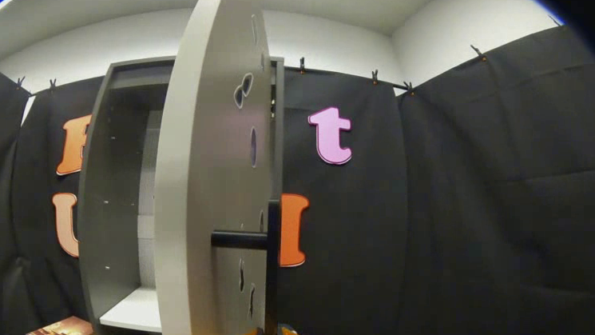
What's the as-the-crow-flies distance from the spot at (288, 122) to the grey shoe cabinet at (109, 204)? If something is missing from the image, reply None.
Roughly 69.8 centimeters
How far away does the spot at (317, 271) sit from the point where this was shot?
Roughly 84.6 centimeters
